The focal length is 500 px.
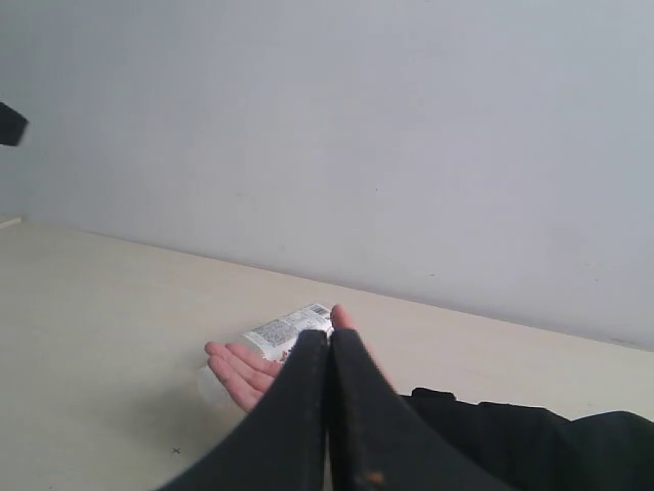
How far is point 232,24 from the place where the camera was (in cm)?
69.0

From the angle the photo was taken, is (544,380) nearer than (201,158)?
Yes

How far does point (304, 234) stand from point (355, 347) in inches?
27.19

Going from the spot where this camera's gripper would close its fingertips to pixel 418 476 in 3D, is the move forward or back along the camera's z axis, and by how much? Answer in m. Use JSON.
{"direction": "back", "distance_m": 0.057}

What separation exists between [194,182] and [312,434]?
2.576 feet

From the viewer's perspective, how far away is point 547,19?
0.56m

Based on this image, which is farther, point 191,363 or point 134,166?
point 134,166

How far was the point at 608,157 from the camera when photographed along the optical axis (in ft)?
1.97

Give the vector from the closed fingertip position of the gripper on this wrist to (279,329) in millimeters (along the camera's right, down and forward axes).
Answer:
(-52, 86, 453)

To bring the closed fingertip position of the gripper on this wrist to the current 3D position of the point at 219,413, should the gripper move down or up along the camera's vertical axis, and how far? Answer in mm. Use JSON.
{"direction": "down", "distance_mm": 157}

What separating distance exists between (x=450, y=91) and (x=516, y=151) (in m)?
0.11

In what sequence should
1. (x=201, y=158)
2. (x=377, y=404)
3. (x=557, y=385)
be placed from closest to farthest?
(x=377, y=404), (x=557, y=385), (x=201, y=158)

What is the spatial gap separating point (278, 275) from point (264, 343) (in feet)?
0.93

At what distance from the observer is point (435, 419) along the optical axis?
0.36 m

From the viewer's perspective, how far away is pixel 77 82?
0.82 m

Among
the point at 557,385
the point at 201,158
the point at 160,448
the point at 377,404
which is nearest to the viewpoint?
the point at 377,404

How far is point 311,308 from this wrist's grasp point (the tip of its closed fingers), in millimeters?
507

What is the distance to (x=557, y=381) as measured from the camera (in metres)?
0.60

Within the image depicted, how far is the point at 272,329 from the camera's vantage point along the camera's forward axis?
572mm

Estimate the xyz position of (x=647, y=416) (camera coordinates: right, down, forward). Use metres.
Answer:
(0.350, 0.207, 0.552)

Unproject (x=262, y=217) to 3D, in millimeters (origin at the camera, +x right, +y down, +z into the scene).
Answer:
(-102, -14, 807)

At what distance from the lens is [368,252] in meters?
0.77

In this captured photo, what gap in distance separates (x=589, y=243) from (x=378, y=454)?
2.191ft

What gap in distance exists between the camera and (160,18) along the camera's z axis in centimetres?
72.3

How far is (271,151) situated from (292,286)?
0.21m

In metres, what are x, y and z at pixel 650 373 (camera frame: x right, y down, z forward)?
(0.399, 0.181, 0.624)

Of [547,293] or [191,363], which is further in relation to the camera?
[547,293]
